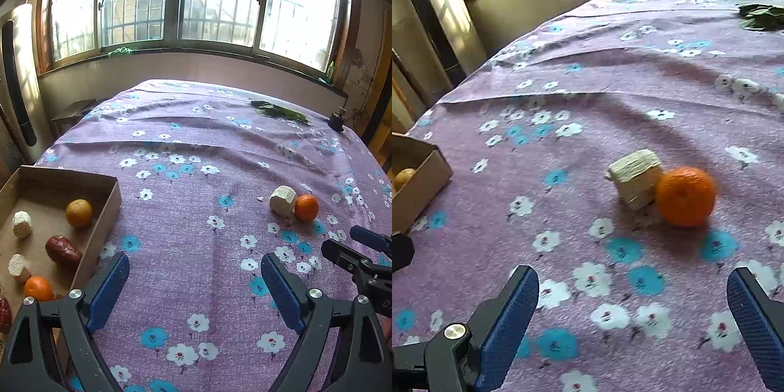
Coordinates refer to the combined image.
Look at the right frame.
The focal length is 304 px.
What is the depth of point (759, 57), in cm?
30.8
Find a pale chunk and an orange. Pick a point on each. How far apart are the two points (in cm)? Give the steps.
Pale chunk: at (638, 178), depth: about 18.9 cm
Orange: at (686, 196), depth: about 17.7 cm
Gap across the image: about 3.0 cm
Depth gap = 18.9 - 17.7 = 1.2 cm
Straight-line distance = sqrt(gap across the image^2 + depth gap^2) = sqrt(3.0^2 + 1.2^2) = 3.2 cm
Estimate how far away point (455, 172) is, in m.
0.29
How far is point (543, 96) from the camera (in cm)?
33.4
